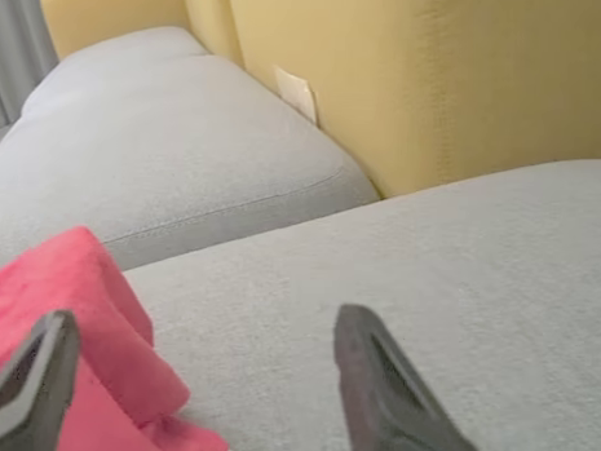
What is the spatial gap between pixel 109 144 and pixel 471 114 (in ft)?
1.58

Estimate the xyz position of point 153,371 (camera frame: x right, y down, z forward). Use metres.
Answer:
(-0.056, 0.056, 0.235)

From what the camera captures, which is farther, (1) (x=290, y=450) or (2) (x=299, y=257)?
(2) (x=299, y=257)

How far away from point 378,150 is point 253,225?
0.17 metres

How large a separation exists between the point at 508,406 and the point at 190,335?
164 millimetres

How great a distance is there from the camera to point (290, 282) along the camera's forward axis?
0.39 meters

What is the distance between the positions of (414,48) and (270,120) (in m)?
0.30

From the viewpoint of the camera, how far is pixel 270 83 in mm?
1272

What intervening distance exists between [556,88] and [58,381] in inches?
24.21

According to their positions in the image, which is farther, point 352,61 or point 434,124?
point 352,61

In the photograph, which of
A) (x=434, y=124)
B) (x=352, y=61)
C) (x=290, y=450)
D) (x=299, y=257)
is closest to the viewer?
(x=290, y=450)

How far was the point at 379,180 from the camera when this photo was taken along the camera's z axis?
74.8cm

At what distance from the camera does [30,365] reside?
9.1 centimetres

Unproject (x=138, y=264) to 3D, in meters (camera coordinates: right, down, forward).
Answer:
(-0.169, 0.040, 0.650)

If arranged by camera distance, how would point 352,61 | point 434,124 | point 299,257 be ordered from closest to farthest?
1. point 299,257
2. point 434,124
3. point 352,61

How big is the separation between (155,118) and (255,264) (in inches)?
23.99

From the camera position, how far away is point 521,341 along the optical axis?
304 mm

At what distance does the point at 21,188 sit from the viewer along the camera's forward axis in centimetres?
77.0

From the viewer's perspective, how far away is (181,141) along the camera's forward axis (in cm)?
82.0

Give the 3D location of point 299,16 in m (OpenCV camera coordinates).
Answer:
(-0.006, -0.302, 0.960)

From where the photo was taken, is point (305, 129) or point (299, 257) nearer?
point (299, 257)

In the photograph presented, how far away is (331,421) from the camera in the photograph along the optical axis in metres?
0.27

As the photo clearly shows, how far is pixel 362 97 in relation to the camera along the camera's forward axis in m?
0.75
